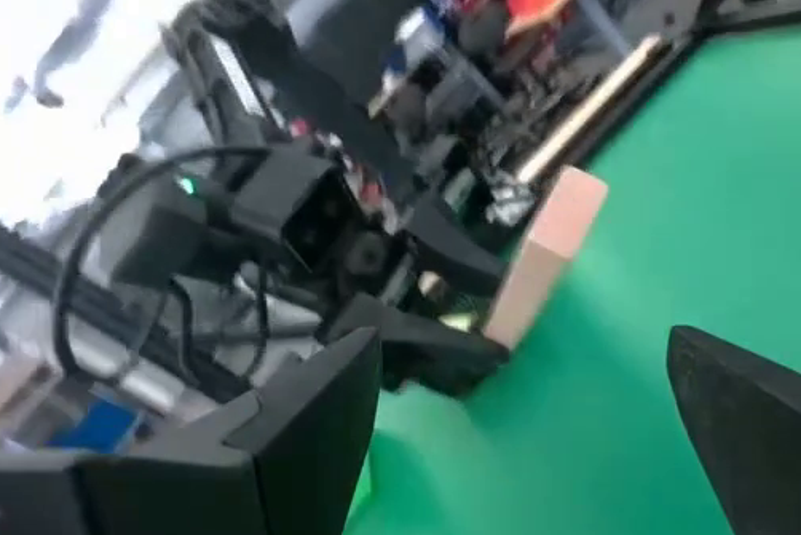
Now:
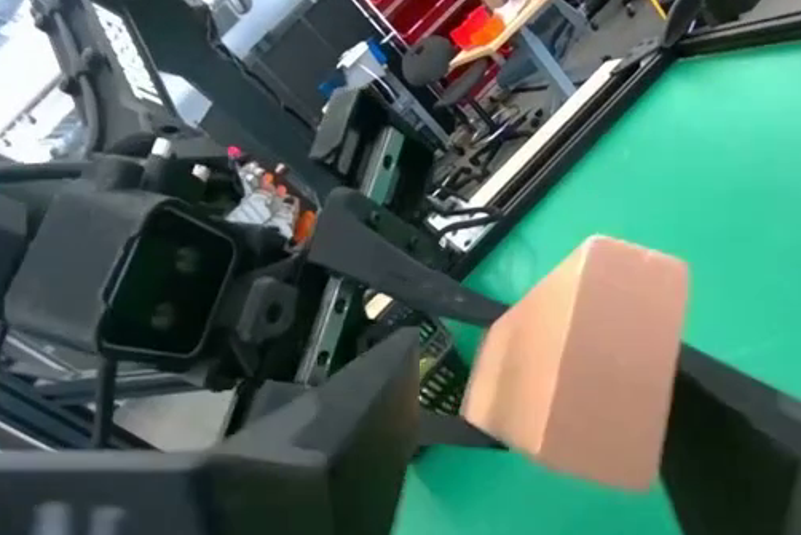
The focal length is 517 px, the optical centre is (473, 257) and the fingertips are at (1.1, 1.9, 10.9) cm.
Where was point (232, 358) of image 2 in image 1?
[335, 284]
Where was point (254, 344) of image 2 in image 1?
[354, 275]
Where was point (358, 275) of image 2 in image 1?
[431, 244]
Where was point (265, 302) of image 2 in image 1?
[367, 249]
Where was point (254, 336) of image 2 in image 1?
[355, 269]
